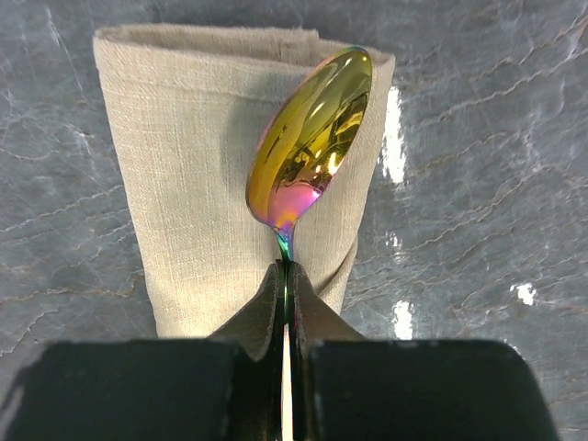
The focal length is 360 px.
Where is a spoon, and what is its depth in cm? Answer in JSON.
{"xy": [307, 140], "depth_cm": 11.2}
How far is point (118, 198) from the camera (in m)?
0.162
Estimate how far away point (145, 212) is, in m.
0.148
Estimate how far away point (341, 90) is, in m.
0.107
